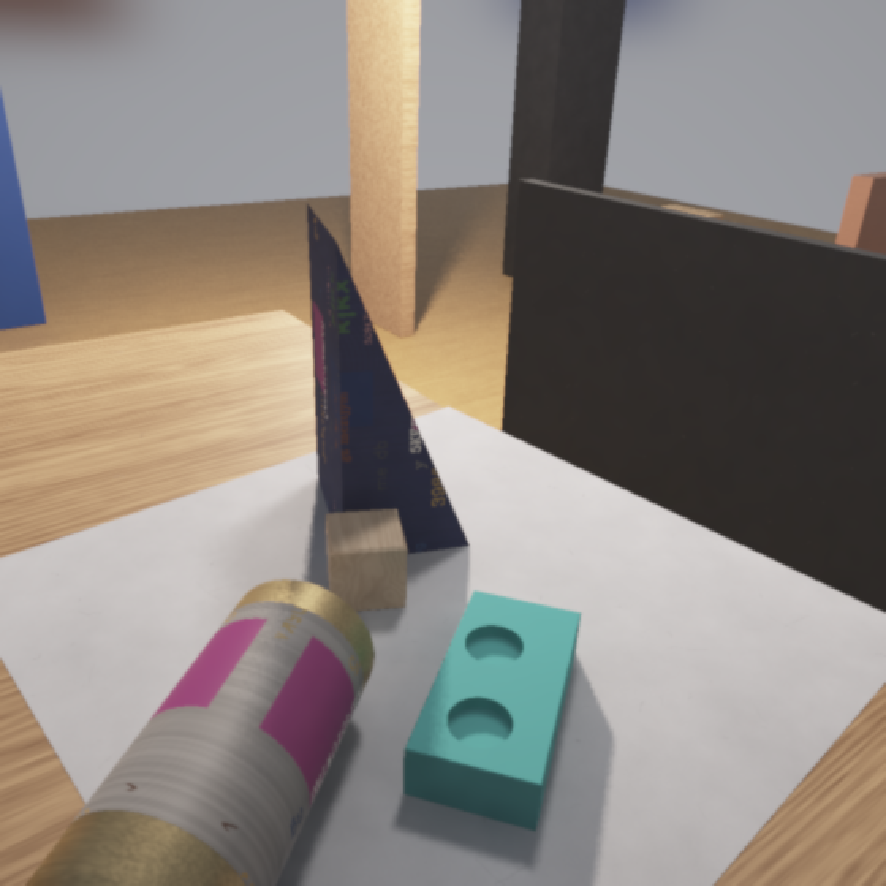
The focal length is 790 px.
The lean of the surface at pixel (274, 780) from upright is 37°.
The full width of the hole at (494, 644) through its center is 26 mm.
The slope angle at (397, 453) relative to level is 90°.
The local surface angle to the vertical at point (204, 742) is 83°.
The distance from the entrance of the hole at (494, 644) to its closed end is 6 mm.
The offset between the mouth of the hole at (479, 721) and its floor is 6 mm.
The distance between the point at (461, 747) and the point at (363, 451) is 168 mm.
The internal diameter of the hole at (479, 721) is 26 mm.
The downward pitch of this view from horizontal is 26°.
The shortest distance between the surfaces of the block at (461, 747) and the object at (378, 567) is 36 mm.
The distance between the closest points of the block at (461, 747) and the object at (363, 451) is 70 mm.
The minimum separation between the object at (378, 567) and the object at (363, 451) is 7 mm.
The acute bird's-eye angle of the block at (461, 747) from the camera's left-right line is 73°.
